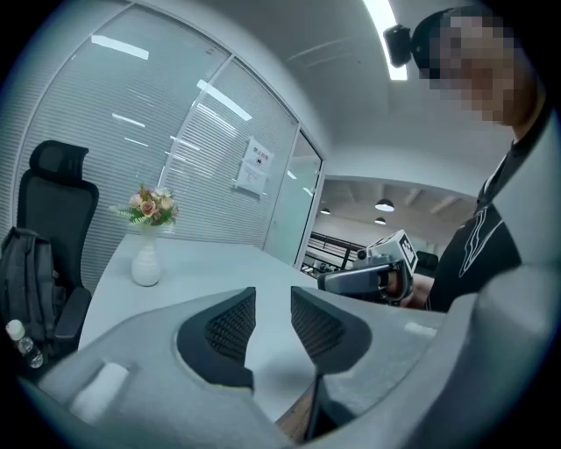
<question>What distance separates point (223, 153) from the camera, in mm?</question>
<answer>~948 mm.</answer>
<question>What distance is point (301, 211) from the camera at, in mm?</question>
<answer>~2148 mm.</answer>
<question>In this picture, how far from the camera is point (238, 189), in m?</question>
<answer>~1.134 m.</answer>
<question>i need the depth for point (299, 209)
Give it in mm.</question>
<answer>~2080 mm.</answer>
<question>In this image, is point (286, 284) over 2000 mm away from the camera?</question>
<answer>No.</answer>
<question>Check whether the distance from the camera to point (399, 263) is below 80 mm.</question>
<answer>No.</answer>
